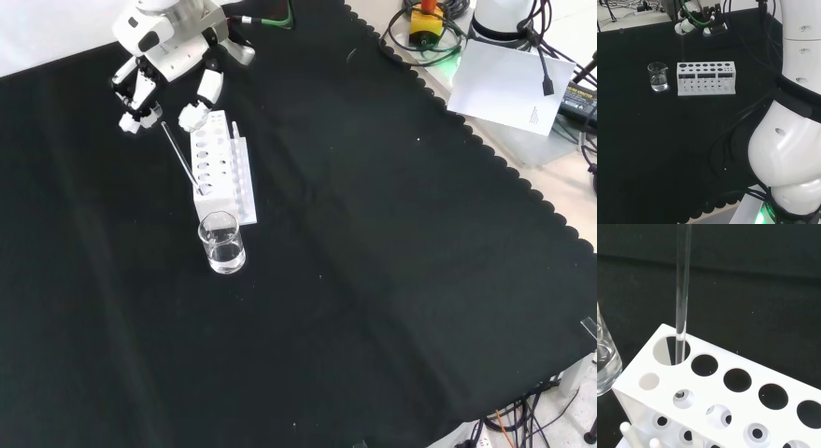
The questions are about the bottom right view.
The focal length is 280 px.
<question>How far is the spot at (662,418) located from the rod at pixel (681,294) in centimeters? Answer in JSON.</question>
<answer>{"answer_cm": 14.3}</answer>
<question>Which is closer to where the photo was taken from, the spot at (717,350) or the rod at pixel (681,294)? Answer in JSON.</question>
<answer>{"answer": "rod at pixel (681,294)"}</answer>
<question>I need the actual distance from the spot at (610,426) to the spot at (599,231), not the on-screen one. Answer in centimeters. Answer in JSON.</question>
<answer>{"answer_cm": 34.3}</answer>
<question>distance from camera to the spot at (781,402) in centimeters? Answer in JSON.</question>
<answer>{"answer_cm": 30.0}</answer>
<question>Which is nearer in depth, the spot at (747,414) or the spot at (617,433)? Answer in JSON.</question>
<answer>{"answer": "spot at (747,414)"}</answer>
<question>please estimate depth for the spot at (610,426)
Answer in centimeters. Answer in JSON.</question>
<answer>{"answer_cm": 28.3}</answer>
